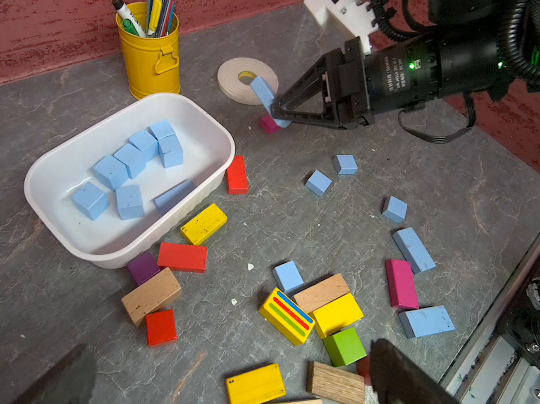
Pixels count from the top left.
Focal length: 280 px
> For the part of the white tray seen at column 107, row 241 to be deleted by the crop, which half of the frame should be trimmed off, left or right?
left
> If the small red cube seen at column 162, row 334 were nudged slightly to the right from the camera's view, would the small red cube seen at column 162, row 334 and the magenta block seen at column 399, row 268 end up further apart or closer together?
closer together
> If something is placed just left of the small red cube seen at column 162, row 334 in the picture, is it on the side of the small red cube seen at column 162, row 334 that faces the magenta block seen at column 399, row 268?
no
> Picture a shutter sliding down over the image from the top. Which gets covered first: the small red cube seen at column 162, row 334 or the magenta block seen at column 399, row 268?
the magenta block
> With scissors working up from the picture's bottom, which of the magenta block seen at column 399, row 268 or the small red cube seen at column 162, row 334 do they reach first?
the small red cube
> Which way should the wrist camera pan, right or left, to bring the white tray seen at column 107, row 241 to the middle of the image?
left
